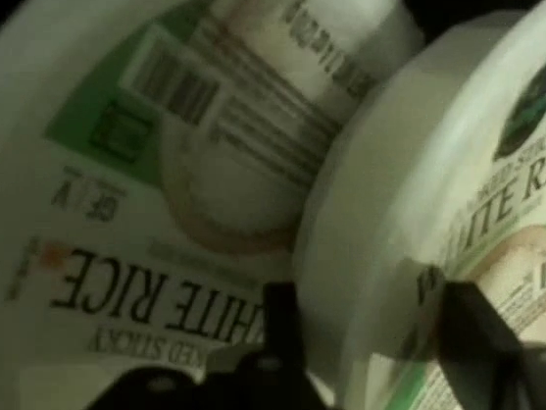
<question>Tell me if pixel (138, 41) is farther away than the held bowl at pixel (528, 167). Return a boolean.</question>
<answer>False</answer>
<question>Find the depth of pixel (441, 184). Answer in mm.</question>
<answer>141 millimetres</answer>
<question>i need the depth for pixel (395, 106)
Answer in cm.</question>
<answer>14.9 centimetres</answer>
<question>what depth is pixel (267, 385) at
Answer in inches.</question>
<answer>4.6 inches</answer>
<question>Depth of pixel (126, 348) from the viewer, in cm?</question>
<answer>15.0 centimetres</answer>
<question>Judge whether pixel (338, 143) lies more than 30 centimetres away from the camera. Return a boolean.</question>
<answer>False</answer>
